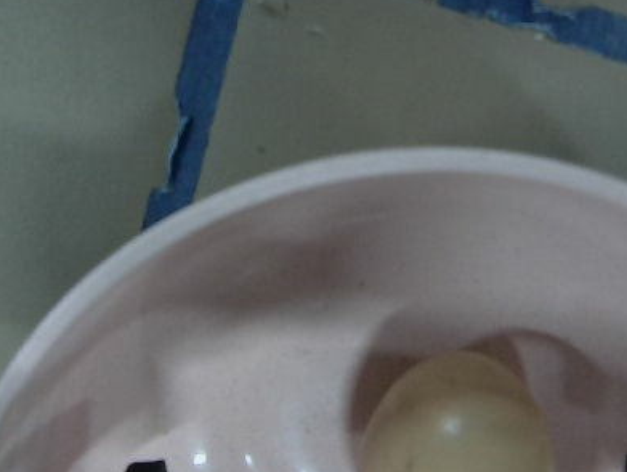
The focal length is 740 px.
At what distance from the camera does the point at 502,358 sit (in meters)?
0.17

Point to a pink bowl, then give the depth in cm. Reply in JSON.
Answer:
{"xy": [215, 304], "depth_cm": 16.4}

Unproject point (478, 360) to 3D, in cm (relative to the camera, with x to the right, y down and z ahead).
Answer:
(3.6, 2.7, 16.3)

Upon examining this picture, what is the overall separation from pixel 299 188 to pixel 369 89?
3.0 centimetres

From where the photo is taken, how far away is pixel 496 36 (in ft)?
0.53

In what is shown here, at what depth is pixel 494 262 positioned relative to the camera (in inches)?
6.43

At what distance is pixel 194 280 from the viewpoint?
0.521ft

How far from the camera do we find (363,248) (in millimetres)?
165

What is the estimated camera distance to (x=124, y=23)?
16.2 centimetres

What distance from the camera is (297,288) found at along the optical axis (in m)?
0.17

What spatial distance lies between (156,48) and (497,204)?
0.08m

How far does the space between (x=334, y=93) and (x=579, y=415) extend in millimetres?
94

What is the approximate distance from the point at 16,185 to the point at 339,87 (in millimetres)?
77

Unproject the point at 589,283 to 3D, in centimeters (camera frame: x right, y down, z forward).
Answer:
(5.9, 1.0, 15.9)

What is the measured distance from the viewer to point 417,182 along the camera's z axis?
0.510 ft
